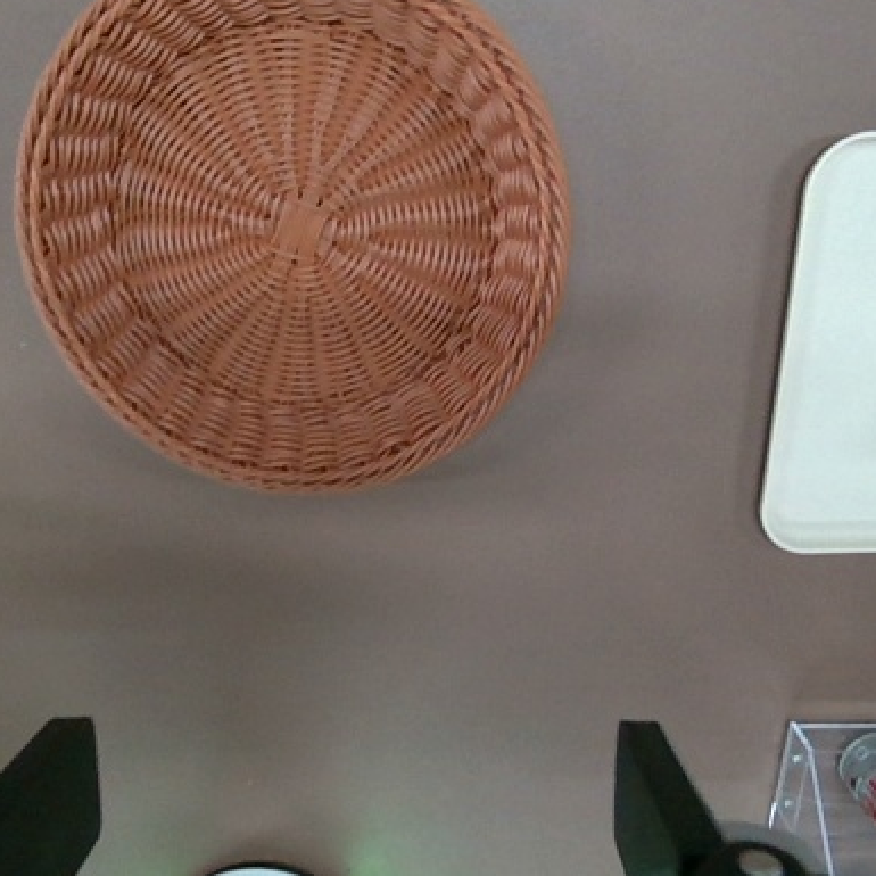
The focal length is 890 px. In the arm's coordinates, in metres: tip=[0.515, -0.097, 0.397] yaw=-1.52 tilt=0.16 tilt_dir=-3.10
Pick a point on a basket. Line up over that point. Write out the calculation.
Basket: at (292, 203)
Spot straight below the gripper: (405, 330)
Offset right in the picture ≈ -0.062 m
Offset up in the picture ≈ 0.074 m
Picture right, in the arm's axes = (cos(yaw), sin(yaw)) = (cos(-1.52), sin(-1.52)) = (0.051, -0.999)
Picture up, in the arm's axes = (-sin(yaw), cos(yaw)) = (0.999, 0.051)
Move = offset right × picture right + offset up × picture up = -0.062 × (0.051, -0.999) + 0.074 × (0.999, 0.051) = (0.071, 0.066) m
Goal = tip + move = (0.515, -0.097) + (0.071, 0.066) = (0.586, -0.031) m
Distance to move = √(0.071² + 0.066²) = 0.097 m
Lined up to begin with (within 0.02 m)? 0.097 ≥ 0.02, so no
